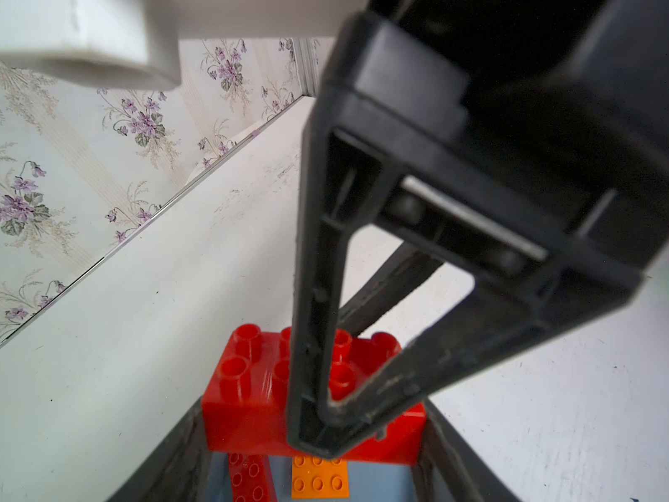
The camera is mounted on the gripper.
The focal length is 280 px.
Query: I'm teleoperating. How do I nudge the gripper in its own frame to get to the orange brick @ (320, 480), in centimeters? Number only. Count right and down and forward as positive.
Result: [0.5, 18.0, 6.5]
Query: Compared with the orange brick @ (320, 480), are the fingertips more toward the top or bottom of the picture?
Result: top
